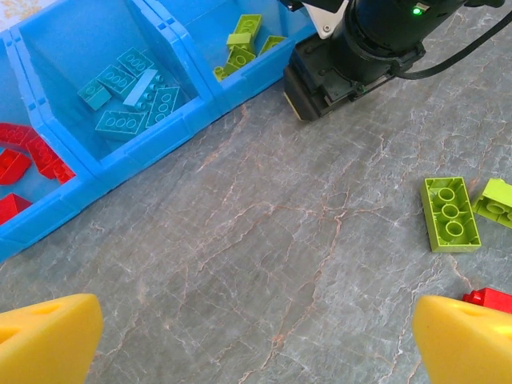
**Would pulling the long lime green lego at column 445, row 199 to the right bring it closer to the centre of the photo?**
no

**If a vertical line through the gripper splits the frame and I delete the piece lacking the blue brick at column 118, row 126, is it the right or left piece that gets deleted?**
right

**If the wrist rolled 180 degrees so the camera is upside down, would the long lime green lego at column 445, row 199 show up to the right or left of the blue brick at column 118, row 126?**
left

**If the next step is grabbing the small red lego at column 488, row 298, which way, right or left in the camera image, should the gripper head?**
right

